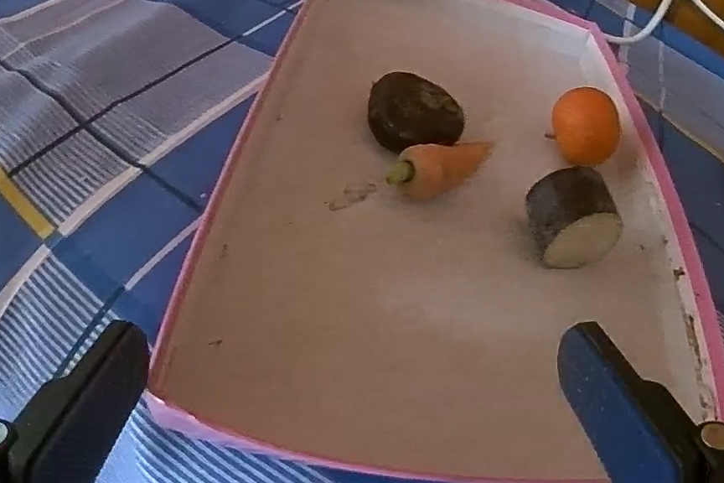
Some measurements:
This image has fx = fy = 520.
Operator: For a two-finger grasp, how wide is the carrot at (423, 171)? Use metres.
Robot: 0.020
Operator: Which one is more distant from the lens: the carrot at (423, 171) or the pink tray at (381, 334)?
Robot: carrot
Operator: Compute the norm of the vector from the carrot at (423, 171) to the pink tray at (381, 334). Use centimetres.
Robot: 6.5
